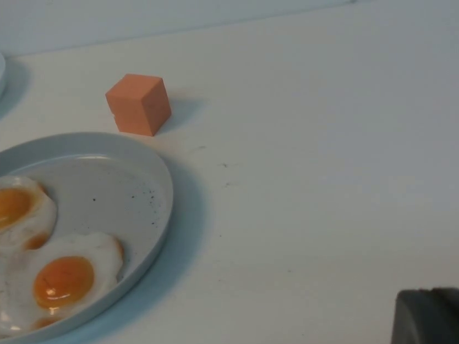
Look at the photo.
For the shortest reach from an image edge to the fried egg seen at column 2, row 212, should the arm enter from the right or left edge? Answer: left
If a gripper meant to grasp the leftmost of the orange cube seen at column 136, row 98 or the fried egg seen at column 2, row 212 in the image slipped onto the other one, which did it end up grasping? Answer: the orange cube
